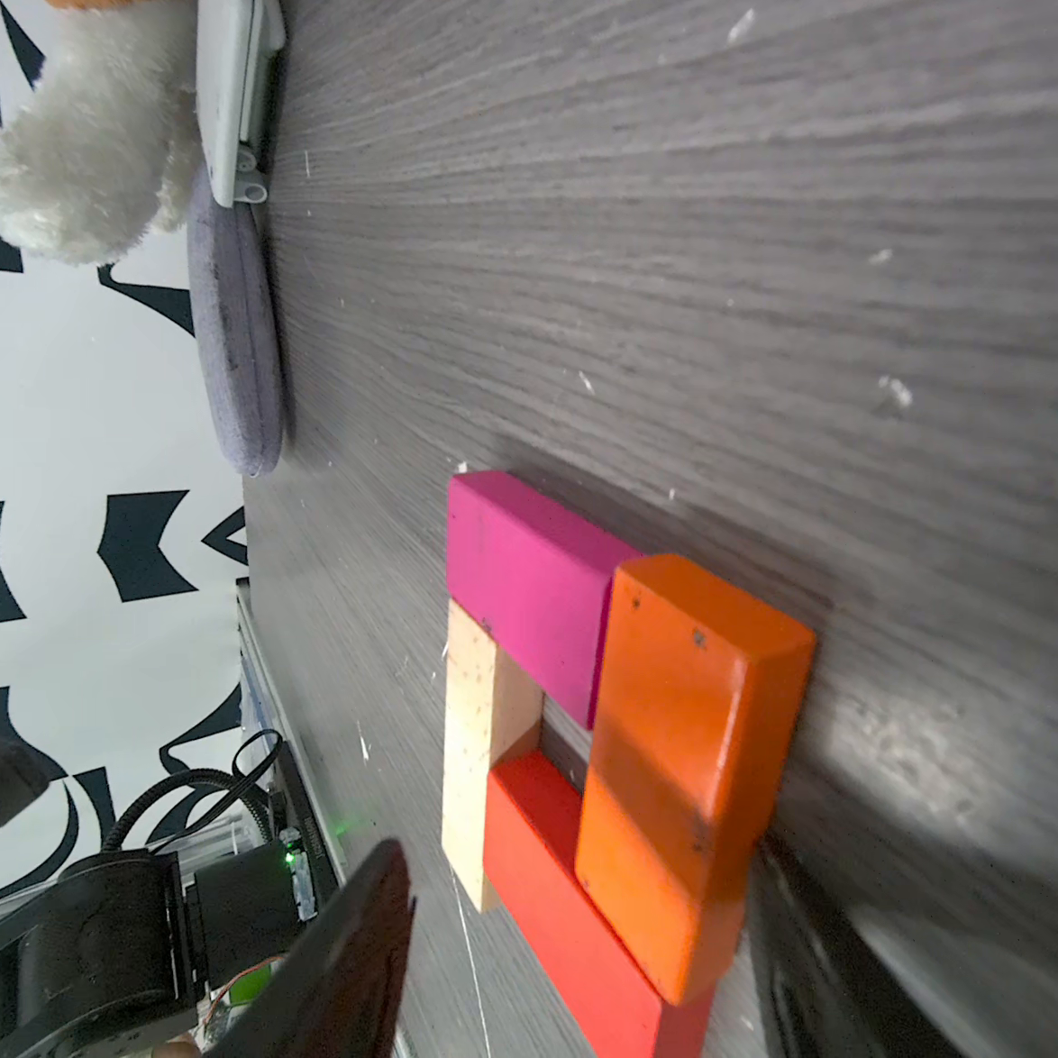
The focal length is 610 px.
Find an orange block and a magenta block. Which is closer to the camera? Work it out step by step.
Orange block: pixel (708, 658), depth: about 8.2 cm
Magenta block: pixel (534, 564), depth: about 11.5 cm
Comparison: 8.2 < 11.5
Closer: orange block
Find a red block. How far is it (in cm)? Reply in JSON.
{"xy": [631, 1026], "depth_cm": 10.5}
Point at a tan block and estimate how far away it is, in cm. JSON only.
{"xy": [492, 691], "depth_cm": 13.8}
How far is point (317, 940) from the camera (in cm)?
7.2
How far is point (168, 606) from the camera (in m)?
0.591
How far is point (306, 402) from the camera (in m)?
0.309
